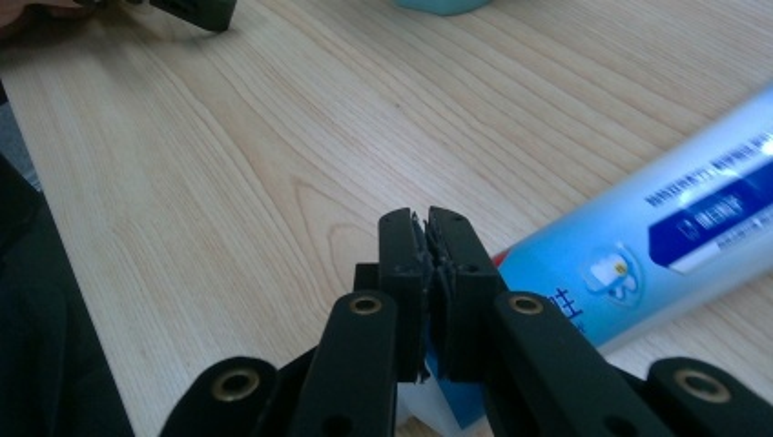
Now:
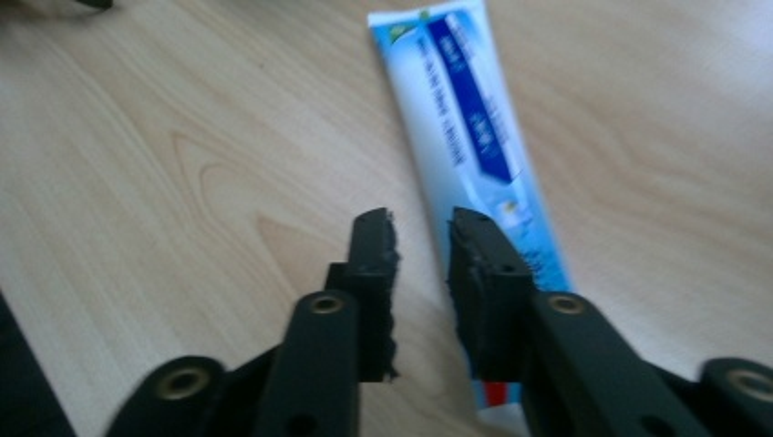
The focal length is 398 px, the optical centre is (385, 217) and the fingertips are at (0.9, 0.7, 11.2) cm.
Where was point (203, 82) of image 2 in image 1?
[329, 121]
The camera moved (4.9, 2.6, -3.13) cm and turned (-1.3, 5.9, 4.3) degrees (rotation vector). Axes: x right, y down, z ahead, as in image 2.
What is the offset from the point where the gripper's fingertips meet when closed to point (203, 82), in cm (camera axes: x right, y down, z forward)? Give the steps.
Match in image 1: (329, 121)
Lens distortion: small
Corrected for the turn = (329, 121) rotated by (1.3, -5.9, -4.3) degrees = (278, 115)
Parallax in x = 278 - 203 = 75 px
Pixels from centre = 278 - 385 = -107 px
Depth = (focal length · move right - pixels from centre · move ahead) / parallax = (398 · 4.9 - (-107) · (-3.13)) / 75 = (1950.2 - 334.91) / 75 = 1615.29 / 75 = 21.5 cm
Right of the camera = (x - centre x) · depth / focal length = (203 - 385) · 21.5 / 398 = -9.8 cm
Down from the camera = (y - centre y) · depth / focal length = (82 - 217) · 21.5 / 398 = -7.3 cm
From the fingertips = (right, down, depth) - fingertips = (-9.8, -7.3, 21.5) - (0.9, 0.7, 11.2) = (-10.7, -8.0, 10.3) cm
Is that point where the fingertips would close? no
